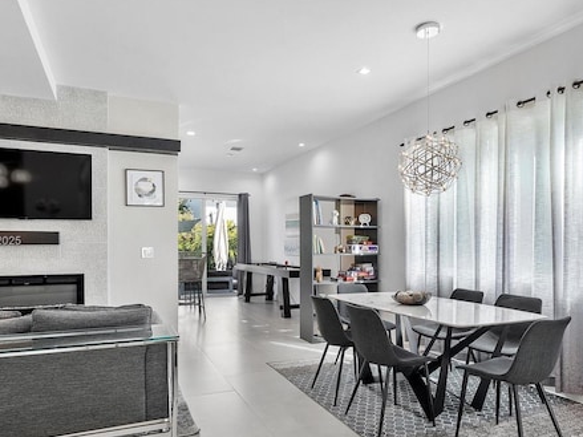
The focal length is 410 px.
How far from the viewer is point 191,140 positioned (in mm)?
7025

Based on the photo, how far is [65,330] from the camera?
86.6 inches

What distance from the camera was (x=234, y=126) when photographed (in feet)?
20.9

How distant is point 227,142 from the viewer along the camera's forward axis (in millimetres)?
7302

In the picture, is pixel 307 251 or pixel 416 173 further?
pixel 307 251

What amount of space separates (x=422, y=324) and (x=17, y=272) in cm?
436

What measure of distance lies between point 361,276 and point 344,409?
114 inches

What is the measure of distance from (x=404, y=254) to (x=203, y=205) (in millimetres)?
5722

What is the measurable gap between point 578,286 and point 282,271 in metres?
4.42

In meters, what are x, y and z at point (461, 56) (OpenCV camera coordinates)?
(1.64, -1.56, 4.14)

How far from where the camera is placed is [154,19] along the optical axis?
10.9 ft

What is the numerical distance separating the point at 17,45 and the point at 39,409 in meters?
2.79

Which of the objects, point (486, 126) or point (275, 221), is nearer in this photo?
point (486, 126)

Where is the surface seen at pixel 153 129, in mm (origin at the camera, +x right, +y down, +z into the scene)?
(-1705, -1086, 5053)

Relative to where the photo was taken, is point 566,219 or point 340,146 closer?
point 566,219

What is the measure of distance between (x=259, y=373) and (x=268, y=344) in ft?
3.87

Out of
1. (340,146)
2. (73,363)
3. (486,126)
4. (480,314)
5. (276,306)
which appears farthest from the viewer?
(276,306)

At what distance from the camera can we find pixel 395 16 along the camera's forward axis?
3374mm

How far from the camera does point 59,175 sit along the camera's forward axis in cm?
452

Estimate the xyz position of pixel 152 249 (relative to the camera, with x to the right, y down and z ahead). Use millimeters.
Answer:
(-1711, 380, 4944)

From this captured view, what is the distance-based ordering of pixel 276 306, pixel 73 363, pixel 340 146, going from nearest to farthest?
pixel 73 363 → pixel 340 146 → pixel 276 306

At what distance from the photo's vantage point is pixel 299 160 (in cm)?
846

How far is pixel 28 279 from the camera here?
14.1 feet
